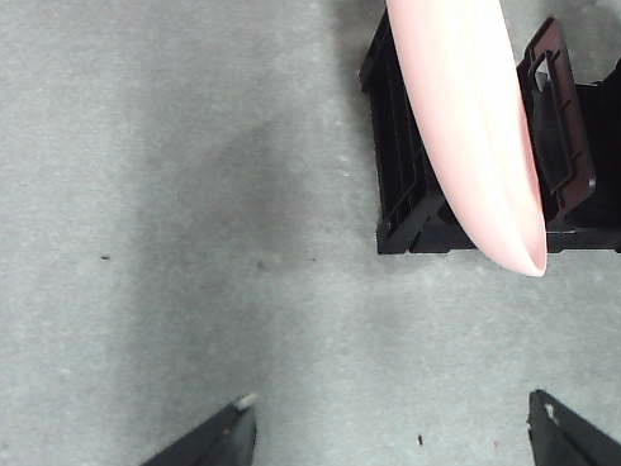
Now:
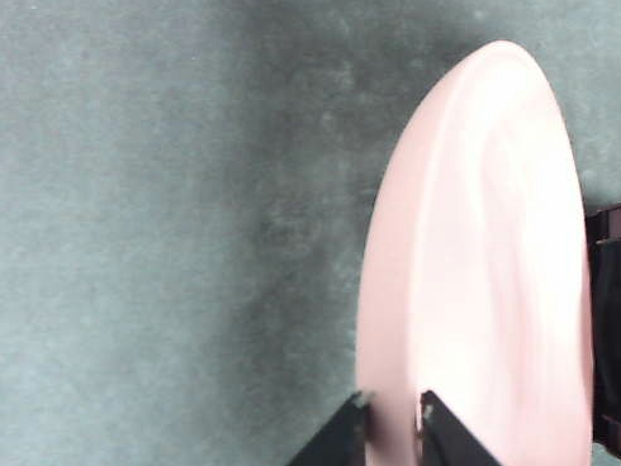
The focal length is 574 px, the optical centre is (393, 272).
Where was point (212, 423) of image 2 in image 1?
[229, 214]
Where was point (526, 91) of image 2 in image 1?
out of view
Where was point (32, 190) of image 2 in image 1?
[82, 29]
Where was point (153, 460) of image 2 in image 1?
[178, 239]
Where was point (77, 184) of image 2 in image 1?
[120, 28]
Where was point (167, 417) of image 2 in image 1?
[190, 206]
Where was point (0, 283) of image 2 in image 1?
[50, 91]
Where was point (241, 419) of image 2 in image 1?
[254, 213]
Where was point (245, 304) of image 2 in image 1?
[255, 126]
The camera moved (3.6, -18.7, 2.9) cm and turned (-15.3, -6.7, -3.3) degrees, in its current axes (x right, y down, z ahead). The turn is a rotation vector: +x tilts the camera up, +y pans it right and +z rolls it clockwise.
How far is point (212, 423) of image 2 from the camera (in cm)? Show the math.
In image 1: (229, 214)
Lens distortion: small
With the camera's turn undone = (229, 214) rotated by (15.3, 6.7, 3.3) degrees = (300, 47)
Parallax in y = 47 - 423 = -376 px
Pixels from centre = 47 - 272 = -225 px
Depth = (focal length * move down - pixels from centre * move ahead) / parallax = (574 * (-18.7) - (-225) * 2.9) / (-376) = (-10733.8 - (-652.5)) / (-376) = -10081.3 / (-376) = 26.8 cm
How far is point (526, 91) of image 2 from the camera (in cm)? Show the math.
In image 1: out of view, so can't triangulate
Estimated depth: about 21.6 cm
